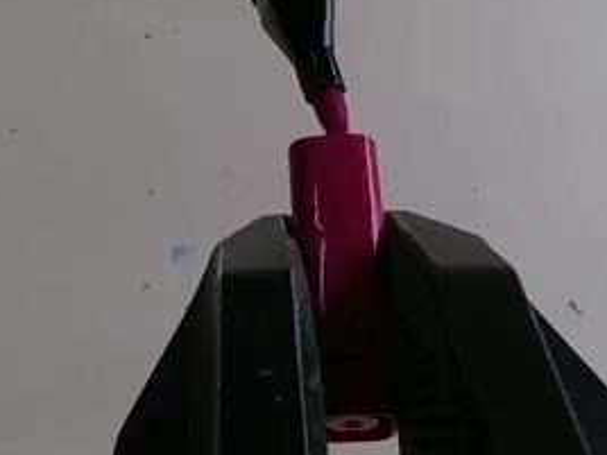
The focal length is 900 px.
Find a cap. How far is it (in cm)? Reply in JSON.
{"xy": [340, 236], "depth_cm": 9.5}
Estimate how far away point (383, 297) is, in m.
0.09
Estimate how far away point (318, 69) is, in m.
0.10
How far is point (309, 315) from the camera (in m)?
0.08
